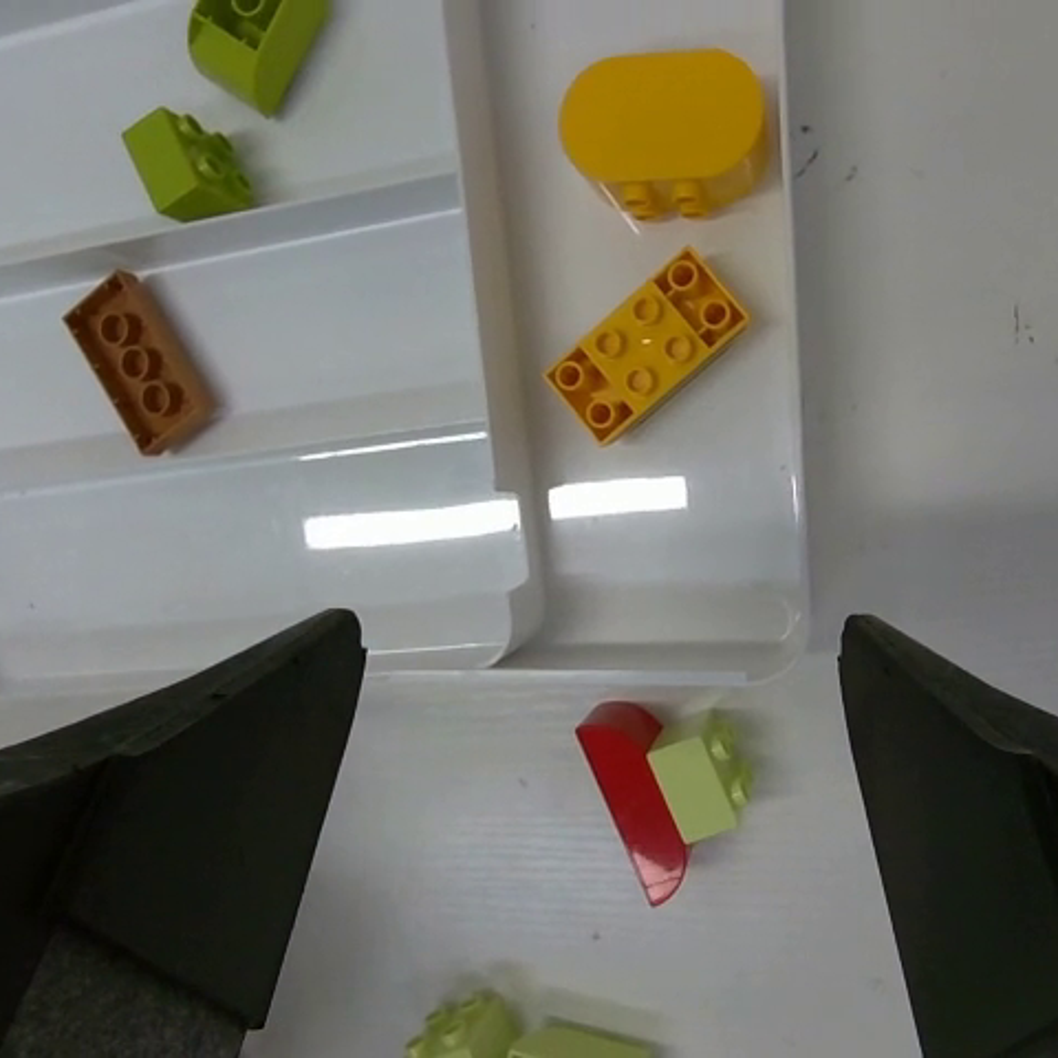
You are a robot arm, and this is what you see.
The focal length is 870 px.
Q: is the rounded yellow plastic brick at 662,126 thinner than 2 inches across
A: Nope
